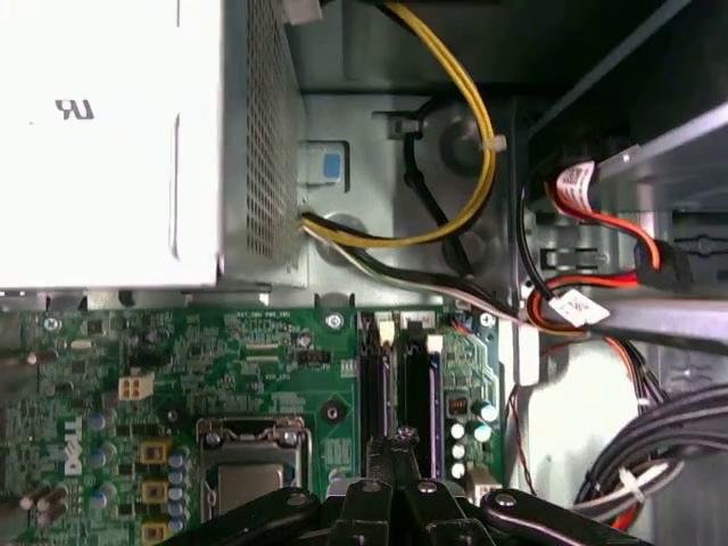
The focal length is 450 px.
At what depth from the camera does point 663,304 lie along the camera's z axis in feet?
0.402

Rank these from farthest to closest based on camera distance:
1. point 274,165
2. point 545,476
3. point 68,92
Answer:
point 545,476 > point 274,165 > point 68,92

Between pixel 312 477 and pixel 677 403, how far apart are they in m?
0.154

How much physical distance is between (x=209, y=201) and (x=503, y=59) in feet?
0.547

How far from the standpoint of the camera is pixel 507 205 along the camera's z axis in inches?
9.06

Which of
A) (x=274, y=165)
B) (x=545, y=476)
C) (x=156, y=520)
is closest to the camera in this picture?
(x=274, y=165)

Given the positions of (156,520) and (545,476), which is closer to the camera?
(156,520)

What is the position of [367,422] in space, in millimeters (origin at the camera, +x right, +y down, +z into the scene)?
(3, 67, 211)

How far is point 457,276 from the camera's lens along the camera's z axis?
0.711ft

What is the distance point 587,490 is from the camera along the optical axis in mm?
175

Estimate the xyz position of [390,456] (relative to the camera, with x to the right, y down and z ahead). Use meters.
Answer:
(0.008, 0.053, 0.134)

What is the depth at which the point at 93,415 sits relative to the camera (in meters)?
0.205

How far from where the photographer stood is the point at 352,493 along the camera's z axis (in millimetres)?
101

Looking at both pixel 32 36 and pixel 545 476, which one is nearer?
pixel 32 36

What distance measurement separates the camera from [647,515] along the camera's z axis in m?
0.237

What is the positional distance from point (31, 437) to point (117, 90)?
0.678 feet

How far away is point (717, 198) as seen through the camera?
0.642 feet

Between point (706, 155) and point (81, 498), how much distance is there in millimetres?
282

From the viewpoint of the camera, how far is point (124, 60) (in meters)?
0.074

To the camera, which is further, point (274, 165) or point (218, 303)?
point (218, 303)

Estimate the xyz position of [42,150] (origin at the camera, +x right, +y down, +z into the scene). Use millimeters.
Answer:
(-52, -21, 73)

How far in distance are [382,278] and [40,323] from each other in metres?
0.163

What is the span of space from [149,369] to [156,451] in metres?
0.037
